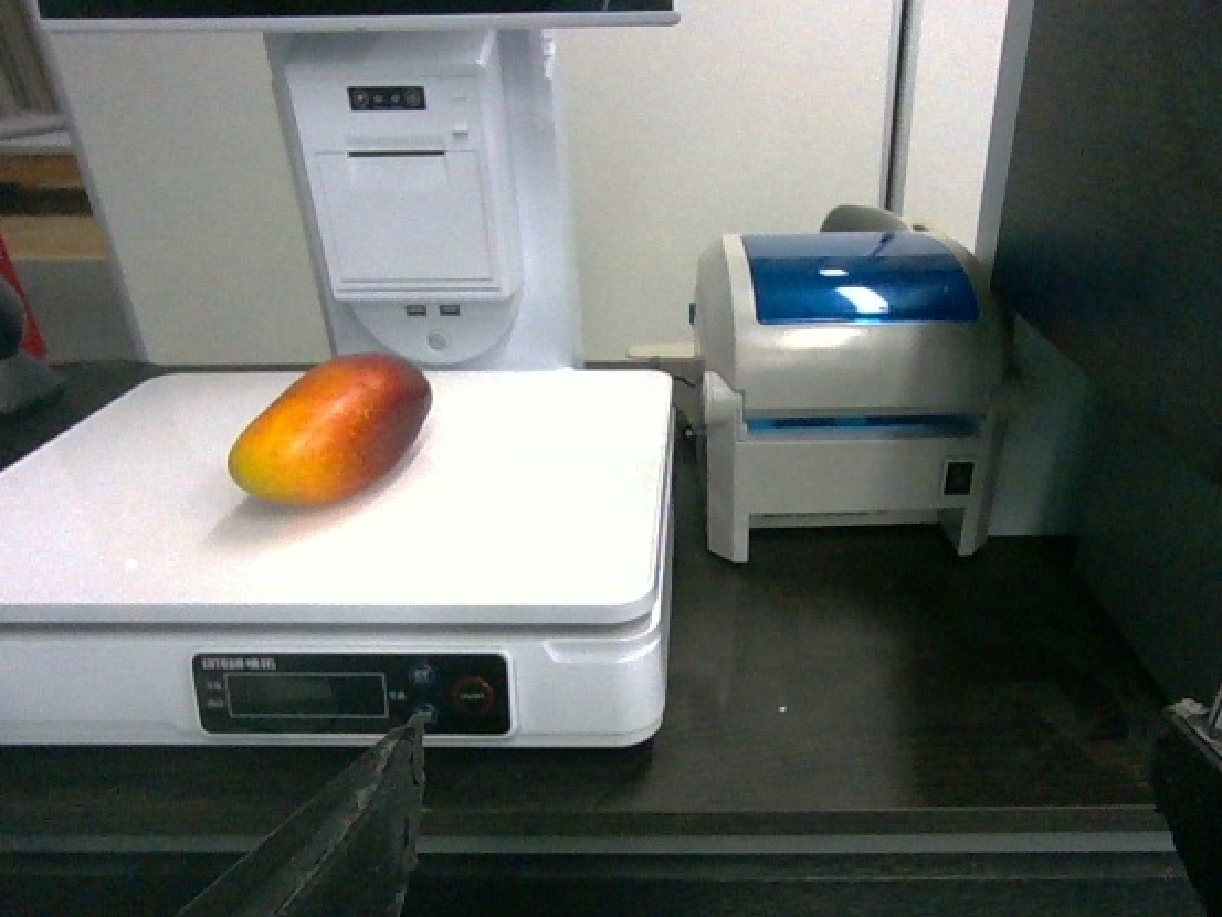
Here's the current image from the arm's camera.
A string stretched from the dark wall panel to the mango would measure 0.357 metres.
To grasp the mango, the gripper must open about 0.060 metres.
